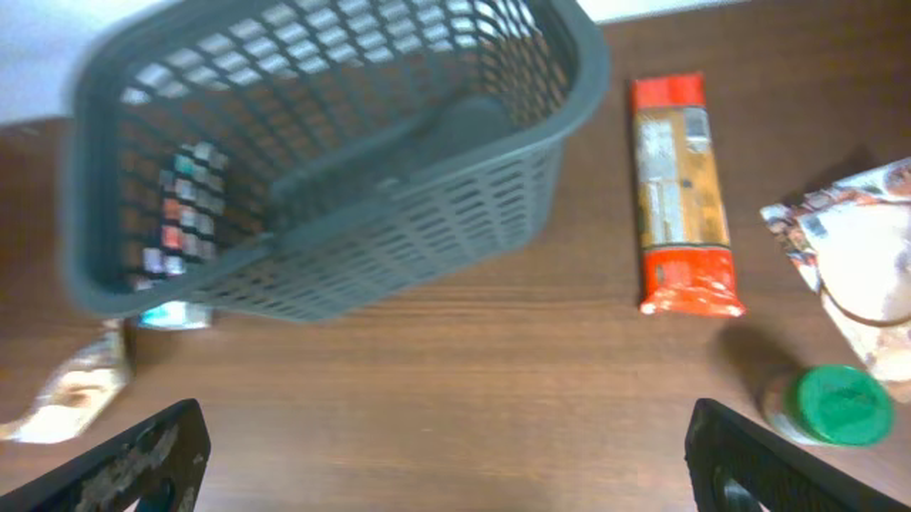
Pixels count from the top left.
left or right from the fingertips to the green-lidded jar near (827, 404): right
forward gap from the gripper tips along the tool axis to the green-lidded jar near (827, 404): 22.4 cm
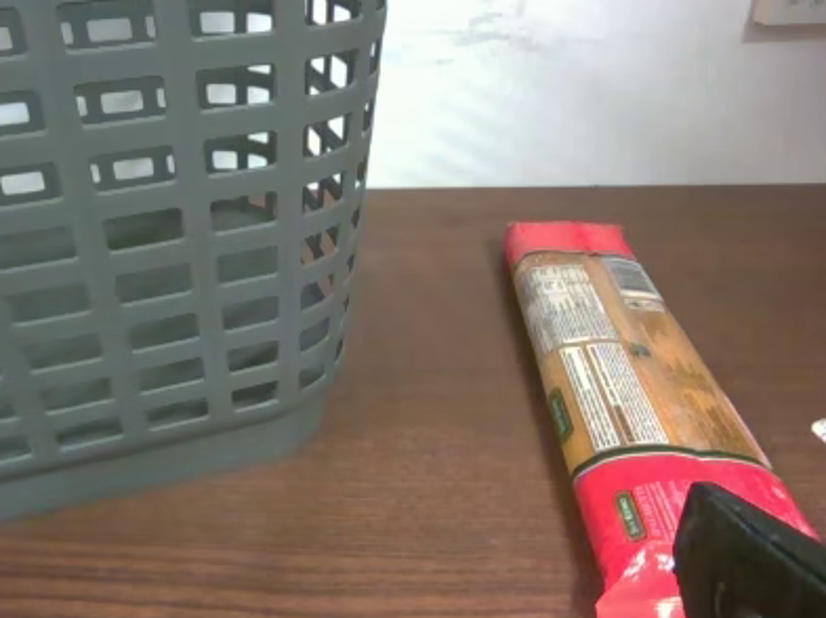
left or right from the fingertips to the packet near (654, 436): right
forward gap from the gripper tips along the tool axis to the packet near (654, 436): 17.3 cm
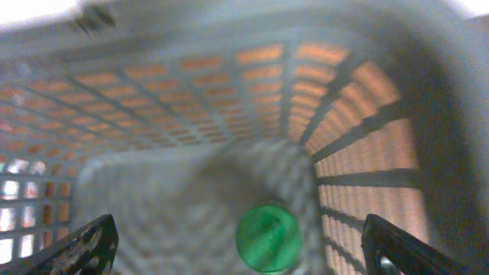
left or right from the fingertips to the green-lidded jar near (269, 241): right
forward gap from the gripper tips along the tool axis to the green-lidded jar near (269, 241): 11.0 cm
